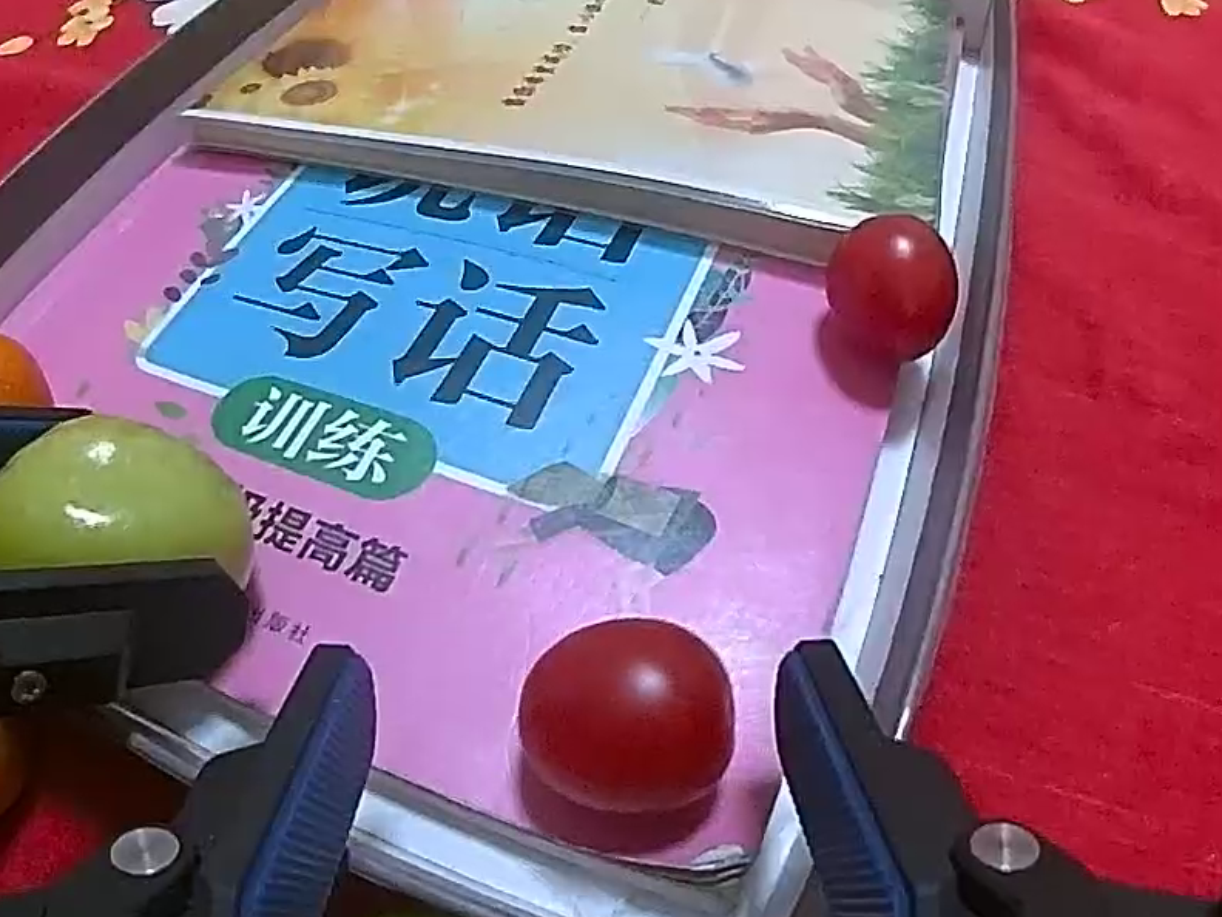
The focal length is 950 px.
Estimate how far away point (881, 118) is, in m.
0.234
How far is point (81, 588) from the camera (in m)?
0.113
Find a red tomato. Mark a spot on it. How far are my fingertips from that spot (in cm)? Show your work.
Where the fingertips would meet: pixel (590, 681), depth ≈ 12.9 cm
Red tomato: pixel (628, 715), depth ≈ 12.2 cm
Forward = object depth − fingertip depth = 12.2 − 12.9 = -0.7 cm
Right of the fingertips ≈ 0.5 cm
Down from the fingertips ≈ 0.3 cm
Distance = √(forward² + right² + down²) = √((-0.7)² + 0.5² + 0.3²) = 0.9 cm
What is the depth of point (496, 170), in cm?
22.5
